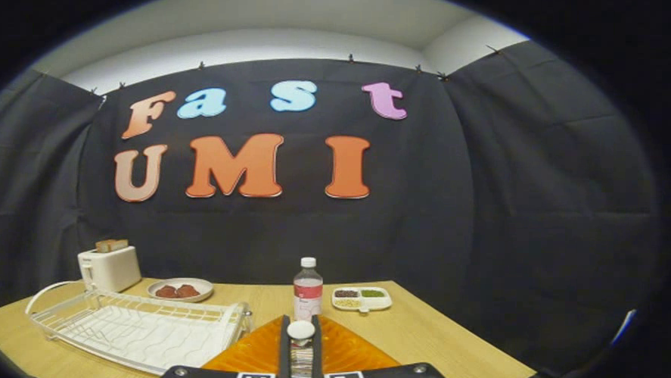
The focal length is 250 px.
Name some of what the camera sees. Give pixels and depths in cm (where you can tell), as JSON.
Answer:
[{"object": "white toaster", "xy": [109, 267], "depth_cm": 42.9}, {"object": "white wire dish rack", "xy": [138, 329]}, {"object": "spoon", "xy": [301, 329]}, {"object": "clear bottle", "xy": [307, 291]}, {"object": "divided white tray", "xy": [361, 298], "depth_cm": 58.9}, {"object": "orange ribbed plate", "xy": [351, 348], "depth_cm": 8.7}]

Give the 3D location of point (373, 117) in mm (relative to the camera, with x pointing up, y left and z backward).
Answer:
(311, -149, -902)

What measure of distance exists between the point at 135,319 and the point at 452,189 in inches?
42.92

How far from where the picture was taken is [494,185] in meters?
0.802

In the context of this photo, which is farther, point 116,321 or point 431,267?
point 431,267

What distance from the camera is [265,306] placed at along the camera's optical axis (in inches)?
21.32

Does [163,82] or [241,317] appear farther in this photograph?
[163,82]

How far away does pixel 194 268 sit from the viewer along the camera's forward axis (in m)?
0.719

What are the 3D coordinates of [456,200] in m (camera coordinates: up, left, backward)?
(-0.030, -0.474, -0.890)

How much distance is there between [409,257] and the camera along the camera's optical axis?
84.5 cm

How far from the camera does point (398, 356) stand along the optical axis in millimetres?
323

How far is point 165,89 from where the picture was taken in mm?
812

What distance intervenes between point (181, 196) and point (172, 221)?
109 mm

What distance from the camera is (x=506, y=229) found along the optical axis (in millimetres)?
737

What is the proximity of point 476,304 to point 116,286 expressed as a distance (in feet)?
4.171

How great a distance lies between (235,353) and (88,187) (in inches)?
47.21

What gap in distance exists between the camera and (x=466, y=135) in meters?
0.924
